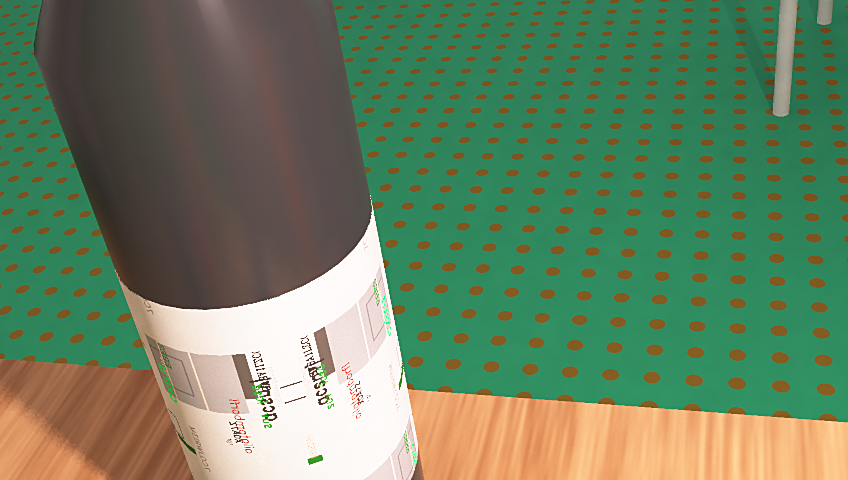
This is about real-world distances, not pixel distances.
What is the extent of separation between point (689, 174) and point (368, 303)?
1.516 m

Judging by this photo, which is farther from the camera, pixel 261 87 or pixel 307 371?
pixel 307 371

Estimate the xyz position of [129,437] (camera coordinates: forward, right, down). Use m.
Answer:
(0.509, -0.140, 0.094)

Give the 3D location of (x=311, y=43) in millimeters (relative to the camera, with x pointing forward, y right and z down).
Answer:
(300, -32, -55)

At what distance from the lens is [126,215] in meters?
0.312

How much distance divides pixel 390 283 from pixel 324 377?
4.293 feet

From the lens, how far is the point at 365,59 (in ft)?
7.578

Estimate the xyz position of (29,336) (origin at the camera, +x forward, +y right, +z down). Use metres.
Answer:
(1.670, -0.616, 0.151)

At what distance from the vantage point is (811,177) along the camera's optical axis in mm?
1741

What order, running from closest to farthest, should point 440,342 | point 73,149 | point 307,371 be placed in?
point 73,149 → point 307,371 → point 440,342

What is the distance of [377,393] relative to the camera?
0.374m

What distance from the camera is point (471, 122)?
2030 millimetres

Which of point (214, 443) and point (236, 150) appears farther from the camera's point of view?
point (214, 443)

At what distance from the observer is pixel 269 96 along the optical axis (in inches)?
11.55

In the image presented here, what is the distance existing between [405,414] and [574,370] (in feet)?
3.530

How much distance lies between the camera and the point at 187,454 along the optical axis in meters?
0.389

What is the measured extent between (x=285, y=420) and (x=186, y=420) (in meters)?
0.038

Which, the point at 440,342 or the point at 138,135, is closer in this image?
the point at 138,135

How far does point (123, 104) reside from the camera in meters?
0.286

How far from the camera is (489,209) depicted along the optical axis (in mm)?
1787

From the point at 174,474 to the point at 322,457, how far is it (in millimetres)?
145

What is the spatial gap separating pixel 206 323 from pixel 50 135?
6.651 ft

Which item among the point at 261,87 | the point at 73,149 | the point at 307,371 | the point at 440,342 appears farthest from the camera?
the point at 440,342
